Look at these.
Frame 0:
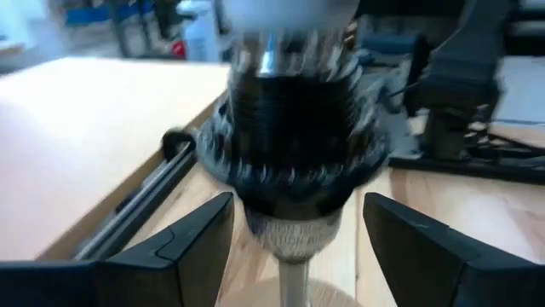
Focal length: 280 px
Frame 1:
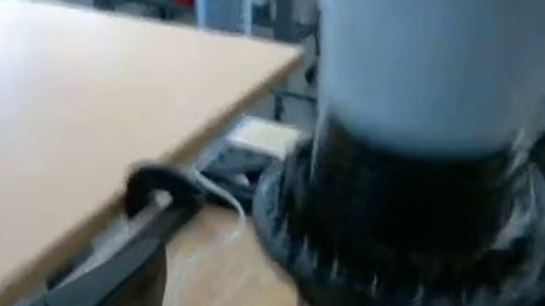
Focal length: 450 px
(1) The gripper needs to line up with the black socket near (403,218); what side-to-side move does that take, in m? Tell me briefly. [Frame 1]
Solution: 0.012 meters to the right.
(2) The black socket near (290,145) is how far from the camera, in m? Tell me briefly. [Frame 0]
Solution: Roughly 0.072 meters from the viewpoint.
